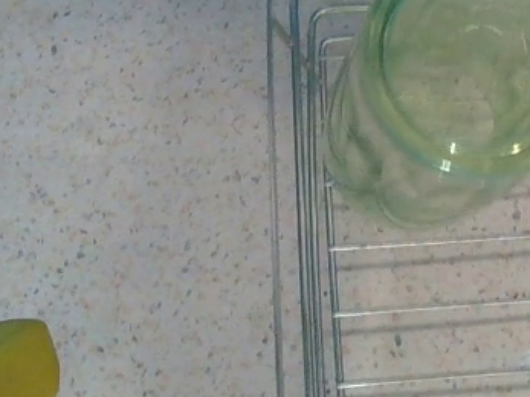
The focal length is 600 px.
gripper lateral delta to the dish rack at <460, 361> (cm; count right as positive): +5.4
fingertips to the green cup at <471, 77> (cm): 7.6
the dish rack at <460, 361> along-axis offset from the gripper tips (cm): 14.0
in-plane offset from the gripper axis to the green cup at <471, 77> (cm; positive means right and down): +2.9, -2.1
